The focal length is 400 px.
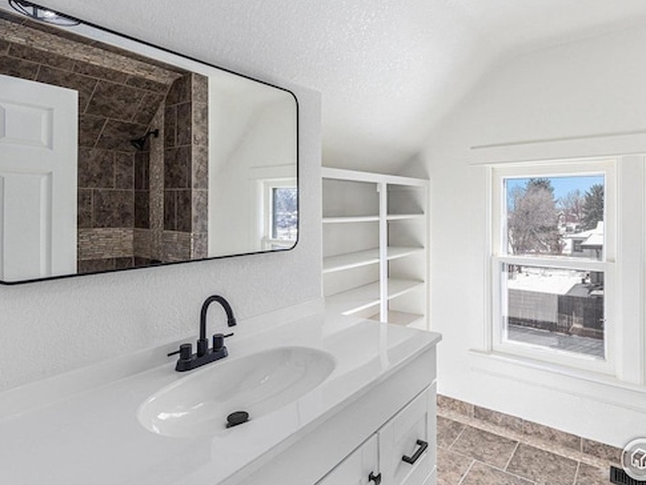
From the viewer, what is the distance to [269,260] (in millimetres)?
1580

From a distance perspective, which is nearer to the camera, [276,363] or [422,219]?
[276,363]

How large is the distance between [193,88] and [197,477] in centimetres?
105

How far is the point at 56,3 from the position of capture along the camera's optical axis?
0.99m

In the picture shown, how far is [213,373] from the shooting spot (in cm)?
119

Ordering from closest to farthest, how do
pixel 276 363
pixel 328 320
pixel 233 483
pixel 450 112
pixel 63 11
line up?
pixel 233 483 → pixel 63 11 → pixel 276 363 → pixel 328 320 → pixel 450 112

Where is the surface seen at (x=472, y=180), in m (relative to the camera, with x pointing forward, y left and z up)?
(2.53, -0.97, 0.40)

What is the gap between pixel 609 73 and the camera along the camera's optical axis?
200 centimetres

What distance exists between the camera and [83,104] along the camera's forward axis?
1046 mm

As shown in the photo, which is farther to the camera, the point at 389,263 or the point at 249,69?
the point at 389,263

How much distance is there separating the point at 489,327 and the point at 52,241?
7.85ft

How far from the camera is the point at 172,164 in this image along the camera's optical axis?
1.24 meters

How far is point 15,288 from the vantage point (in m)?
0.98

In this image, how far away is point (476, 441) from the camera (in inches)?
94.3

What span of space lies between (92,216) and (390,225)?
2177 millimetres

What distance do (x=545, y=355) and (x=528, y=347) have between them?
0.35 ft

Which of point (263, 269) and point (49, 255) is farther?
point (263, 269)

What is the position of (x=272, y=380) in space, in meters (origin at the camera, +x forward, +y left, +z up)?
(1.29, 0.15, -0.42)

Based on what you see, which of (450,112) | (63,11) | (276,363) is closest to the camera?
(63,11)

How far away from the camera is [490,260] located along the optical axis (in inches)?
101

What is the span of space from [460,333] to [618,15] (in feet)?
6.58

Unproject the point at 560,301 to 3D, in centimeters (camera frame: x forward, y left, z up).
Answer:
(238, -146, -36)

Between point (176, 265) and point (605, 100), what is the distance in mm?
2268
